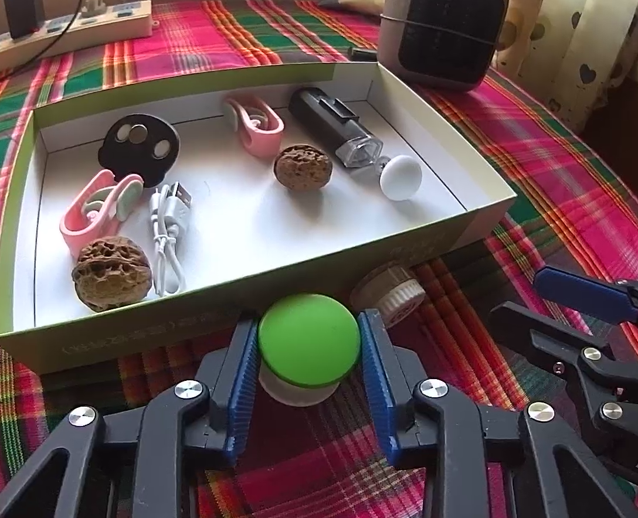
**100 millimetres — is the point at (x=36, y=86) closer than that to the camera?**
no

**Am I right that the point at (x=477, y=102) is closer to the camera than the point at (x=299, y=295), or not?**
no

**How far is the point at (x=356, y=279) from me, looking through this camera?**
~151 millimetres

